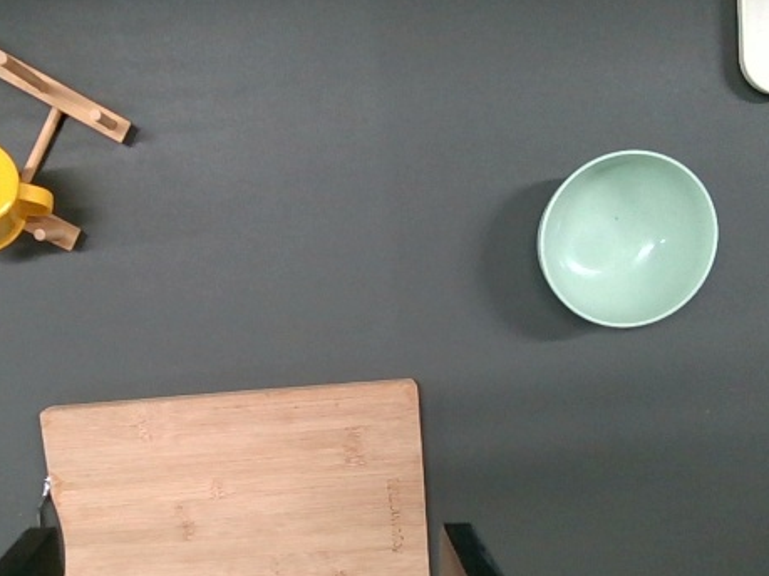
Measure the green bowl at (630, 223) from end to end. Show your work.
Real span: about 13.2 cm
Opposite edges: (564, 303), (692, 175)
Span in the image = sqrt((692 - 564)^2 + (303 - 175)^2) = 181 px
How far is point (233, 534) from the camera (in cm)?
57.5
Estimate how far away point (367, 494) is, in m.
0.566
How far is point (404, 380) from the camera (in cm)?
55.4
